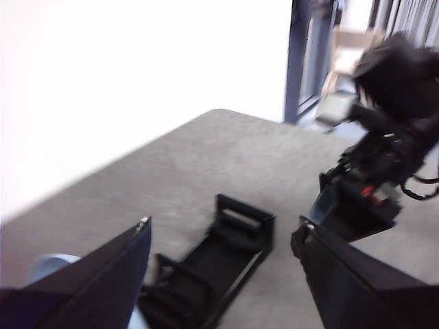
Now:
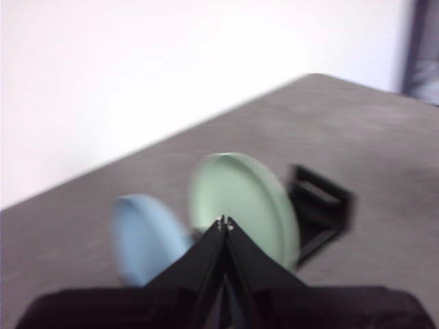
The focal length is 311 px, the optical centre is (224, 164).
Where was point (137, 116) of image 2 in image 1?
[35, 159]
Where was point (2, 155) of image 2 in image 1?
out of view
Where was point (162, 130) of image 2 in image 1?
[65, 172]
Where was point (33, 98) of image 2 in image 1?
out of view
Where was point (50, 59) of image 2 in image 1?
out of view
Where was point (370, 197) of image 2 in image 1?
[283, 217]
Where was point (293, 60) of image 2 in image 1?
[197, 97]
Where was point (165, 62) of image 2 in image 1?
[67, 99]
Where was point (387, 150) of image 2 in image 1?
[289, 173]
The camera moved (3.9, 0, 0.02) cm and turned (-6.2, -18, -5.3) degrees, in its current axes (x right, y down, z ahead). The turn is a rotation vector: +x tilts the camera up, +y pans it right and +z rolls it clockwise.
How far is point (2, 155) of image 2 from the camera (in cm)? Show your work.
Match in image 1: out of view, so can't triangulate
Depth ≈ 64.1 cm
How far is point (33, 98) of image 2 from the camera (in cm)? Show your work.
Match in image 1: out of view, so can't triangulate
Depth ≈ 63.5 cm
